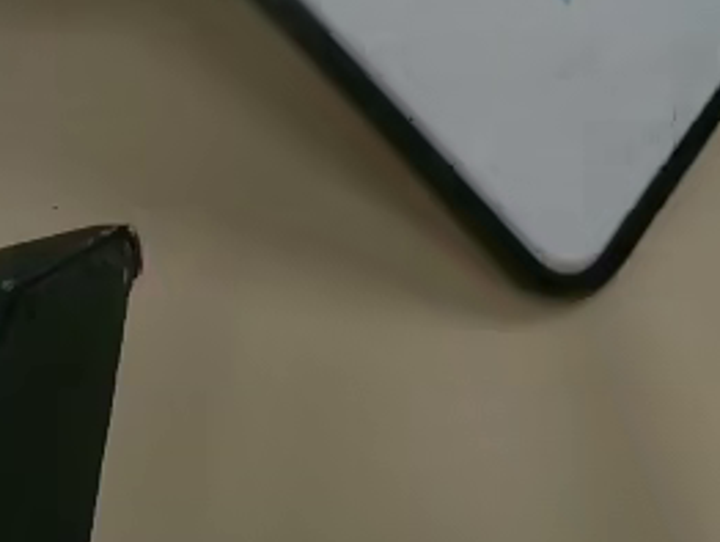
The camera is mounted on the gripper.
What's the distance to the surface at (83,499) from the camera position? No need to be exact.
Approximately 4 inches.
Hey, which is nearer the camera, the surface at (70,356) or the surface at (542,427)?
The surface at (70,356).
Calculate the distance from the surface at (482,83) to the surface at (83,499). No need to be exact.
Approximately 4 inches.
